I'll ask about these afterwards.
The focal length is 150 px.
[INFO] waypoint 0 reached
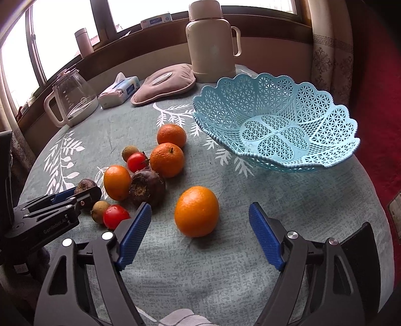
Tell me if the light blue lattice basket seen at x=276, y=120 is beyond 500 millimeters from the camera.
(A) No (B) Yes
(A)

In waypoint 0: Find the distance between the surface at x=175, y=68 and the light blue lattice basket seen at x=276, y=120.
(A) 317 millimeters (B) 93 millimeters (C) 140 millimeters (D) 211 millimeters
(A)

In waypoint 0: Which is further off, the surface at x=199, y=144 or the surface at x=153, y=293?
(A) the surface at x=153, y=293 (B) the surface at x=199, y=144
(B)

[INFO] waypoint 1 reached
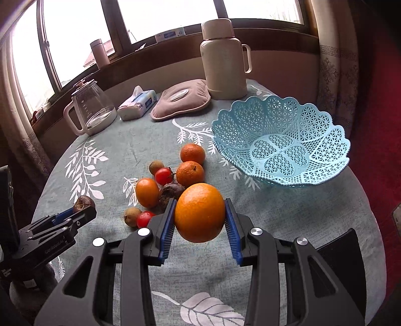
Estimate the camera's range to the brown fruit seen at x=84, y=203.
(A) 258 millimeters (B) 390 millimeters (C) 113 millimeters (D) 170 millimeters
(D)

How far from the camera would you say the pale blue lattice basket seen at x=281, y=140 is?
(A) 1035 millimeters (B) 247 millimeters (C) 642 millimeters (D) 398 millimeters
(B)

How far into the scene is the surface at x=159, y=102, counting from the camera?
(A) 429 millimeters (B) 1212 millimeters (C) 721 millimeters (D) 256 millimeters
(A)

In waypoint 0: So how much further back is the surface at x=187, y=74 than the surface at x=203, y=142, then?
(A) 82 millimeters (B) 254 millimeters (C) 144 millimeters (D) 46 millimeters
(C)

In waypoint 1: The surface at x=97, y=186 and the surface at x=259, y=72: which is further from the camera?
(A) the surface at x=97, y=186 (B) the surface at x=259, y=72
(B)

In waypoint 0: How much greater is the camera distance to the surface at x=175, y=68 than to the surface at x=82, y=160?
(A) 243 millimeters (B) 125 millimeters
(B)

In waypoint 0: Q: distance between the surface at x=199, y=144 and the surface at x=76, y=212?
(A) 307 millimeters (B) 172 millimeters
(B)

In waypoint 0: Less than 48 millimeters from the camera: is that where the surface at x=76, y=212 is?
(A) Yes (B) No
(B)

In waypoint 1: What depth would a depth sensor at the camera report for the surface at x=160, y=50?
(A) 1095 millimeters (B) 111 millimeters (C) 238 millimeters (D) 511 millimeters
(D)

